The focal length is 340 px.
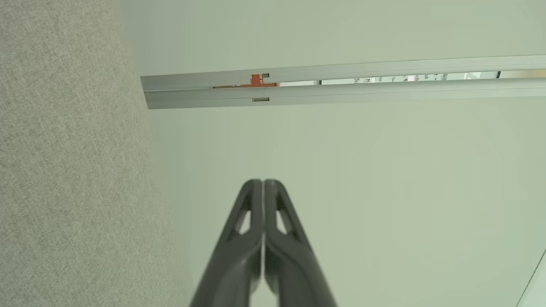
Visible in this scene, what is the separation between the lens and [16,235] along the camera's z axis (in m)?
0.176

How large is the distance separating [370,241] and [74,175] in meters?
0.817

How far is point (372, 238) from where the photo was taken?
0.905 m

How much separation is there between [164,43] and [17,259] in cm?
56.2

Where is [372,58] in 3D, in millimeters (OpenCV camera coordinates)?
(193, -185, 676)

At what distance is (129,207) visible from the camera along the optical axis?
0.318 metres

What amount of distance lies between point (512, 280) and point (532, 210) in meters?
0.238

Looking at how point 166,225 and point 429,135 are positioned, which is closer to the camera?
point 166,225

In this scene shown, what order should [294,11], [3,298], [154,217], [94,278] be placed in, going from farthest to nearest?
[294,11], [154,217], [94,278], [3,298]

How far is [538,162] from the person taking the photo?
2.643 feet

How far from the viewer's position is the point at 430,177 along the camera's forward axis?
81.9 cm

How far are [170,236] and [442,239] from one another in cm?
76.4

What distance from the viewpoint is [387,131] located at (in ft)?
2.484

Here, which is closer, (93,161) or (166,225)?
(93,161)

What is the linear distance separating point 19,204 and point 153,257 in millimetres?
208

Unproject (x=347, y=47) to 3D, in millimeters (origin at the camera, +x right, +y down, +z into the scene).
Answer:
(142, -203, 665)

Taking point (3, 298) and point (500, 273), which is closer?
point (3, 298)

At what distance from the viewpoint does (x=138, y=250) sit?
332mm

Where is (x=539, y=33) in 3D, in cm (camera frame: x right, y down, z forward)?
(49.3, -22.2, 65.0)

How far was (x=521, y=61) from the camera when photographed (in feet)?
2.221

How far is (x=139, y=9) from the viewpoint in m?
0.629

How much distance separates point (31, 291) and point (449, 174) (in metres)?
0.840

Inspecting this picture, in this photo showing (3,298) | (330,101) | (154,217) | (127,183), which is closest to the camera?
(3,298)
